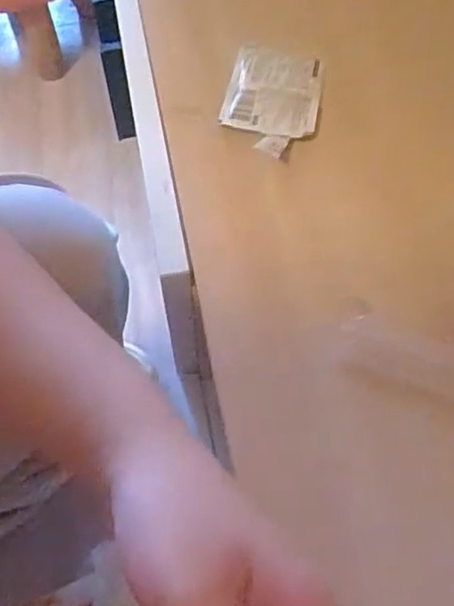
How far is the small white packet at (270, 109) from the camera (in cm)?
44.9
